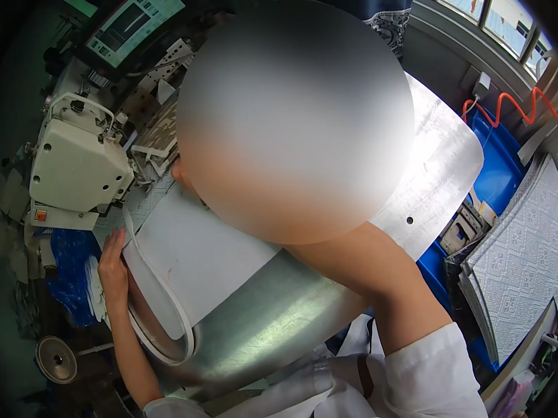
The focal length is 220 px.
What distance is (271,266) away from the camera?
1.471ft

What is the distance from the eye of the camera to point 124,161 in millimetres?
258

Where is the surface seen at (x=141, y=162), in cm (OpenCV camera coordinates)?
(-27.9, -9.7, 36.5)

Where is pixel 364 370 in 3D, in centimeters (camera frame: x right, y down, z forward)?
(12.8, 23.3, 22.8)

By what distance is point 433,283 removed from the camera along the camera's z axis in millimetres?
301

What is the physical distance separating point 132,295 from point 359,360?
0.473 m

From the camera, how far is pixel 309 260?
237mm

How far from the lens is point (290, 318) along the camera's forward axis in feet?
1.551

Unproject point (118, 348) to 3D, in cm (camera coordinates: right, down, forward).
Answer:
(-31.4, 27.0, 26.2)

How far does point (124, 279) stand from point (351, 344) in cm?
52.6

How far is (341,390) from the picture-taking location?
0.186m

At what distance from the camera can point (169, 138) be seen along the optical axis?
0.354 meters

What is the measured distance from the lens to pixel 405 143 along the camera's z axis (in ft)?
1.825

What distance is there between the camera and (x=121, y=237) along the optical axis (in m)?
0.368
